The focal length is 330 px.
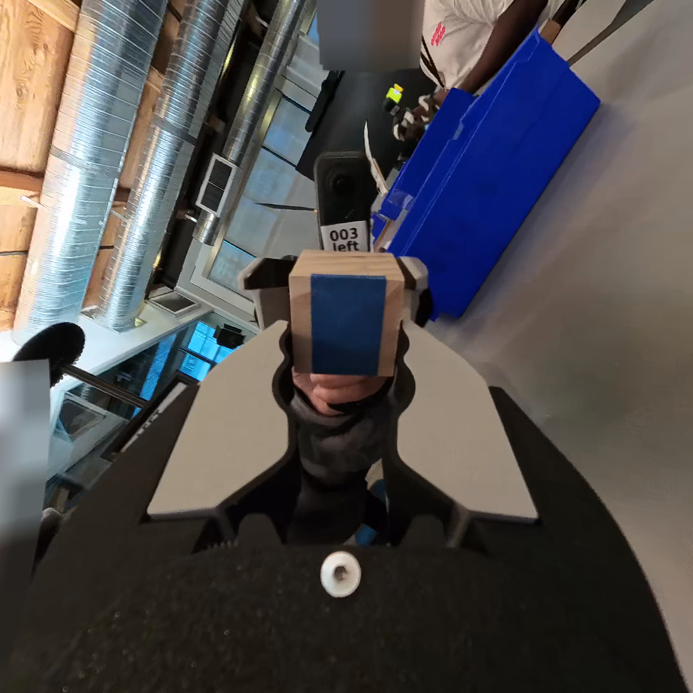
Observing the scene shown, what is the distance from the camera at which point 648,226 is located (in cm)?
20.9

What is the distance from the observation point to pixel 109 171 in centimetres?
257.6

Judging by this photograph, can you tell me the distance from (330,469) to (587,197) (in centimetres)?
36.5

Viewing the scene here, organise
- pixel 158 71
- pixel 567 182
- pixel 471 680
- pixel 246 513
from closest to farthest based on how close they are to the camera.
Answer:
pixel 471 680 < pixel 246 513 < pixel 567 182 < pixel 158 71

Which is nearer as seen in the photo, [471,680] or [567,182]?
[471,680]

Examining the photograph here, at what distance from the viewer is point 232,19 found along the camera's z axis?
2827mm

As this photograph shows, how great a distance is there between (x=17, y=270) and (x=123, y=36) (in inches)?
87.97

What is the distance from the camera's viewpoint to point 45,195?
246.3cm

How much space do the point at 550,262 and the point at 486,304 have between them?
0.262ft

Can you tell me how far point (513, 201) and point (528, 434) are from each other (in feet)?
1.240

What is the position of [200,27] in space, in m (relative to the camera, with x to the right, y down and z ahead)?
(-1.185, -2.581, 2.660)

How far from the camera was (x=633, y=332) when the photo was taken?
18.0cm

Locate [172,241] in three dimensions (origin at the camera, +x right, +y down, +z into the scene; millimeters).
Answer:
(-2608, -1551, 4873)

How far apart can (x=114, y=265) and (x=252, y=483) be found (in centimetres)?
419.5

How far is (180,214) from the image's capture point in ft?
14.767

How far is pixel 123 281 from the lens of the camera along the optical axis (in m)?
3.461

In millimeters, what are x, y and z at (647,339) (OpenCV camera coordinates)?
(158, -4, 172)

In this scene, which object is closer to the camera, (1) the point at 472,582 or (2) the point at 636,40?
(1) the point at 472,582

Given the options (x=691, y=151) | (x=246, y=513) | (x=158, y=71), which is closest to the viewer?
(x=246, y=513)

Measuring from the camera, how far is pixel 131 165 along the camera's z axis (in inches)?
136.93

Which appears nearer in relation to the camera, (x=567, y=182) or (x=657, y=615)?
(x=657, y=615)

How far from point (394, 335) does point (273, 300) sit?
0.102m

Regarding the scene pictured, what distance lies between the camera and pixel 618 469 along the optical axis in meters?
0.152
